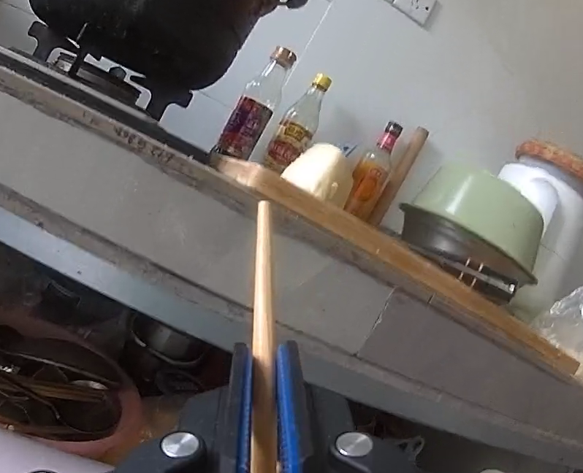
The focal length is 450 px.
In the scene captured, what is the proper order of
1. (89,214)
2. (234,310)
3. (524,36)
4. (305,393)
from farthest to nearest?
(524,36), (234,310), (89,214), (305,393)

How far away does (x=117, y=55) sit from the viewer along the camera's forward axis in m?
0.399

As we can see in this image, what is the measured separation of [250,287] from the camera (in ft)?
0.925

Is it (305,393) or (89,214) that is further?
(89,214)

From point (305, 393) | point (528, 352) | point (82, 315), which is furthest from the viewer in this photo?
point (82, 315)

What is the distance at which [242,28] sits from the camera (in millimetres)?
459

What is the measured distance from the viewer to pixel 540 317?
567 mm

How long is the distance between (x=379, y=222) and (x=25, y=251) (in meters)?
0.671

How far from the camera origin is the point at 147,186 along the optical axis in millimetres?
256

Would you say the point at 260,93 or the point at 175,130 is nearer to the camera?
the point at 260,93

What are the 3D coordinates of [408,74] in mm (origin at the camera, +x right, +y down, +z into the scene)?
(244, -333, 865)

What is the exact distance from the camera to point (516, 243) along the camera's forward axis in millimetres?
510

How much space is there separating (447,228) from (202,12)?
371 mm

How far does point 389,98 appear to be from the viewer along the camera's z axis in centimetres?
86.4

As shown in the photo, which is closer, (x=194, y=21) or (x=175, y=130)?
(x=194, y=21)

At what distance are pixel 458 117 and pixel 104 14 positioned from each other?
0.769 metres

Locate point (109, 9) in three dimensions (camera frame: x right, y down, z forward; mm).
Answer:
(-163, -212, 351)

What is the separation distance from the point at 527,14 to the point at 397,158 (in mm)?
550

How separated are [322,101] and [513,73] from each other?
514 mm

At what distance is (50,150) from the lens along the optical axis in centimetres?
23.7

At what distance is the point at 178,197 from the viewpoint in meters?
0.262

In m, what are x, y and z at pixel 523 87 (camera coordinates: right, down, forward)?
(0.561, -0.359, 0.935)

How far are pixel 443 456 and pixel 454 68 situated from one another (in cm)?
76.2
